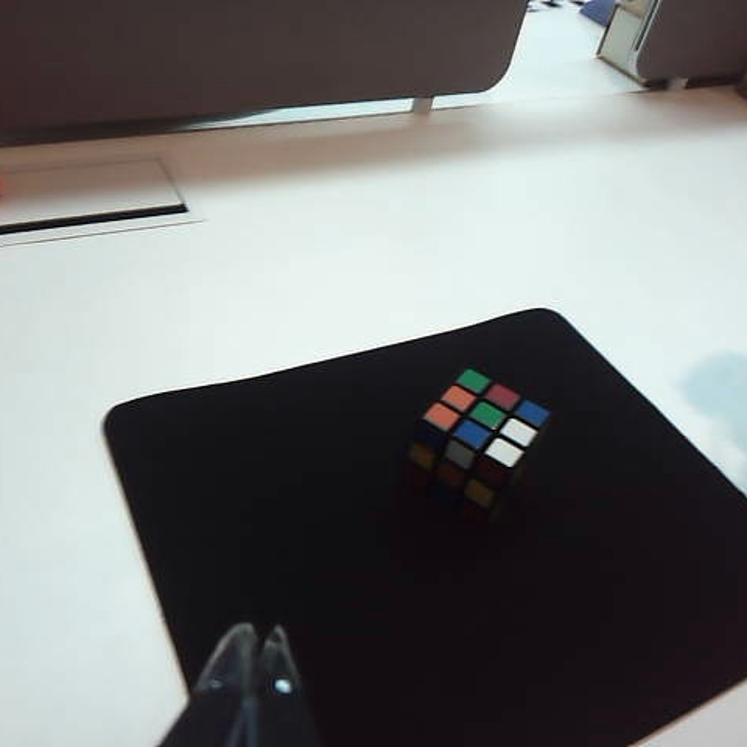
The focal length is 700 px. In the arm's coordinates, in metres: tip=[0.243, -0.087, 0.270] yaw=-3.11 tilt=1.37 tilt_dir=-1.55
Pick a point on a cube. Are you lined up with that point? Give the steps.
Cube: pixel (475, 436)
Going straight down, the gripper lands: below the picture
Gap right in the picture ≈ 0.102 m
Gap up in the picture ≈ 0.227 m
Picture right, in the arm's axes = (cos(yaw), sin(yaw)) = (cos(-3.11), sin(-3.11)) = (-1.000, -0.032)
Picture up, in the arm's axes = (-sin(yaw), cos(yaw)) = (0.032, -1.000)
Move = gap right × picture right + gap up × picture up = 0.102 × (-1.000, -0.032) + 0.227 × (0.032, -1.000) = (-0.095, -0.230) m
Target = tip + move = (0.243, -0.087) + (-0.095, -0.230) = (0.148, -0.317) m
Length of the move = √((-0.095)² + (-0.230)²) = 0.249 m
Lined up (within 0.02 m)? 0.249 ≥ 0.02, so no
